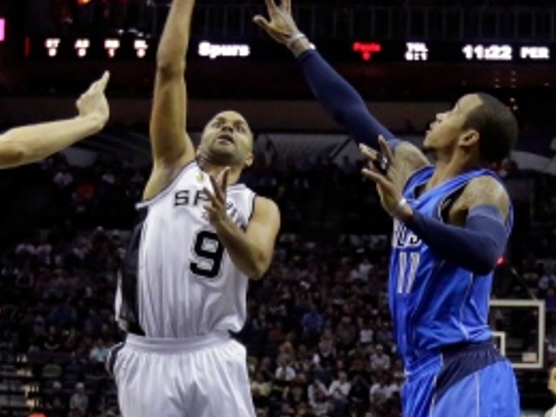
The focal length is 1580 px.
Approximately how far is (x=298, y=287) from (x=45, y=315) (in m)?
4.65

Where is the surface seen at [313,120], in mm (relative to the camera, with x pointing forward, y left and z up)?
(37181, -830, 2066)

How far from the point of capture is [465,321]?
19.6ft

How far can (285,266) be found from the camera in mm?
30406

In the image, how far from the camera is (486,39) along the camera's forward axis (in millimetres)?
35234

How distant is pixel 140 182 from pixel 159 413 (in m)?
27.5

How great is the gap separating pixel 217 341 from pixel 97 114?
147 centimetres

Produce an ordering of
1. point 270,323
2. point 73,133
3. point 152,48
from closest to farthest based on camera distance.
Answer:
point 73,133 → point 270,323 → point 152,48

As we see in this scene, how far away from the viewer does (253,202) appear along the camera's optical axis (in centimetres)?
712

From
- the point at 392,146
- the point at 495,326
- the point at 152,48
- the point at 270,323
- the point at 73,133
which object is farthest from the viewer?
the point at 152,48

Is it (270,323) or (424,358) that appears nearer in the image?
(424,358)

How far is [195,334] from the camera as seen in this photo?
6816 mm

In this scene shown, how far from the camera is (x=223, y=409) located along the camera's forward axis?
22.0 feet

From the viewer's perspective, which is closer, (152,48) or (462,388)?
(462,388)

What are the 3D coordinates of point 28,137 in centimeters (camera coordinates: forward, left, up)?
(540, 86, 24)

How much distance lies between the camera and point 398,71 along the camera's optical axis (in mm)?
37391

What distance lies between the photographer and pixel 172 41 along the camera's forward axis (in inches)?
278

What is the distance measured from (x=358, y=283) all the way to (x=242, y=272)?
75.2 ft

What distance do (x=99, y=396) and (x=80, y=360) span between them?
1090mm

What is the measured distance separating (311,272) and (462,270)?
2418 centimetres

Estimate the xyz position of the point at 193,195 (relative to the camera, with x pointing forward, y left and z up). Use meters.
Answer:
(6.97, 0.37, 0.06)

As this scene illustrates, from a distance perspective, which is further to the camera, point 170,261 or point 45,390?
point 45,390

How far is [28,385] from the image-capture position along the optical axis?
26.3 m
